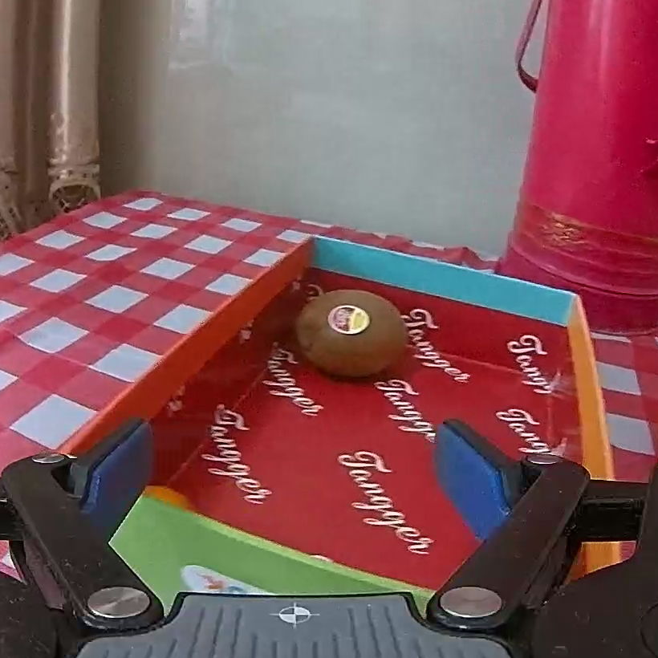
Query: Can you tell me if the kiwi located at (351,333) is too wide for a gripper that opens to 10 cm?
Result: nope
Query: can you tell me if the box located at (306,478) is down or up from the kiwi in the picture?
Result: down
